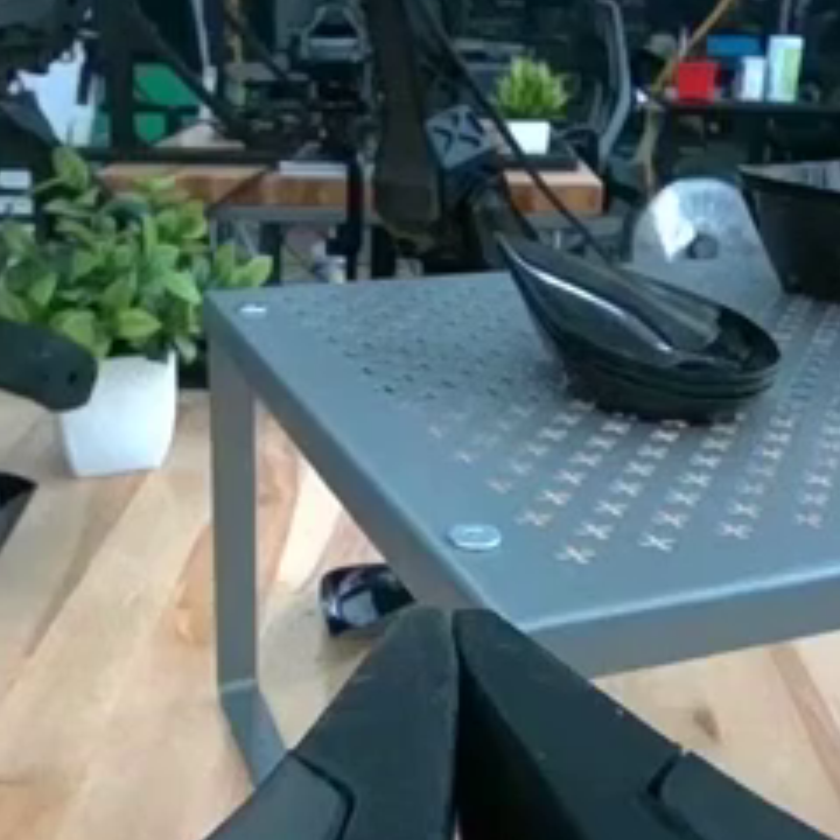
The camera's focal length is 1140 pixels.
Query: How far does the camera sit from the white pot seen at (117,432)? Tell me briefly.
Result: Somewhere near 592mm.
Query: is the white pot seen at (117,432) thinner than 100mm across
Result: Yes
